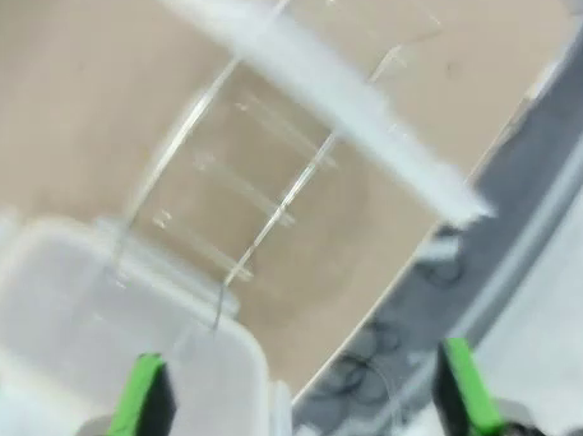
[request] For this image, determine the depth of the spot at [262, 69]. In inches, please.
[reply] Roughly 12.8 inches from the viewpoint.
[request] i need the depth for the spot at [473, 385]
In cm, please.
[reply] It's roughly 10.2 centimetres from the lens.
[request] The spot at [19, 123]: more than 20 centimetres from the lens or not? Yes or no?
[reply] Yes
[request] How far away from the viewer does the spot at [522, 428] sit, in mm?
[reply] Maybe 86 millimetres.
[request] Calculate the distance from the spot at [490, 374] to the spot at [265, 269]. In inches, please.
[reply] ~52.2 inches
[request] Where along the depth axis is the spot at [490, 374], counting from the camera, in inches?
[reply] Approximately 54.7 inches.
